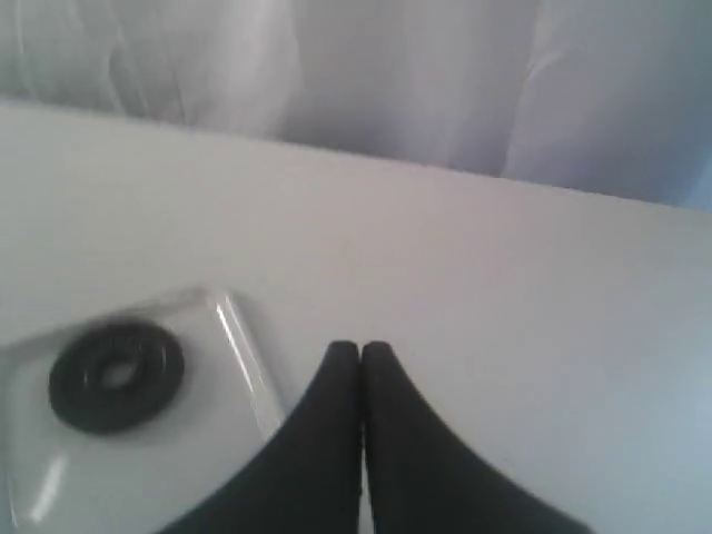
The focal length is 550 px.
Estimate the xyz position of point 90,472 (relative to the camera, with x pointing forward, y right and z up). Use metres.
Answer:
(0.373, -0.177, -0.154)

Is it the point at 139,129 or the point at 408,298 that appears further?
the point at 139,129

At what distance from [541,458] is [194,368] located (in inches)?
10.61

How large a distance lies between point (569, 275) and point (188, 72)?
0.456 m

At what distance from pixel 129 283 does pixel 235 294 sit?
3.66 inches

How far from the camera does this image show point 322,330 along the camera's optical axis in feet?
1.523

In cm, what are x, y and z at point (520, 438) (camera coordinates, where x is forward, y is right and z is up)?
(41.3, 12.4, -14.6)

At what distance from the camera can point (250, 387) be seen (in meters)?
0.423

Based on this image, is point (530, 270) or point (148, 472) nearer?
point (148, 472)

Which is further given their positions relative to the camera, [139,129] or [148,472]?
[139,129]

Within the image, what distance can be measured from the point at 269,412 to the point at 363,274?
0.157 metres

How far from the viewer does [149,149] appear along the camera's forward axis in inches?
24.32

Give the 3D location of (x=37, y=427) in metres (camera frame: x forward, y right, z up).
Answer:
(0.389, -0.223, -0.130)

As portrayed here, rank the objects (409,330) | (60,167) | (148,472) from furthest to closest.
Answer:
(60,167) > (409,330) > (148,472)

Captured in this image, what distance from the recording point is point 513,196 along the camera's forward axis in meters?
0.598

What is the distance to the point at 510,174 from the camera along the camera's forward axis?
24.23 inches

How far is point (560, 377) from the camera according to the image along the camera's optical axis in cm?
45.0

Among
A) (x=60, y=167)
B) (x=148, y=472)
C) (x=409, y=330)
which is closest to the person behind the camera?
(x=148, y=472)

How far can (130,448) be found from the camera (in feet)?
1.262

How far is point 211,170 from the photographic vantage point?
1.964ft

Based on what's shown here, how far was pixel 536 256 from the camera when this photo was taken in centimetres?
53.8

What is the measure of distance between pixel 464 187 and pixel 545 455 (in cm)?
29.4

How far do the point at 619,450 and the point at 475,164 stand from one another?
0.324m
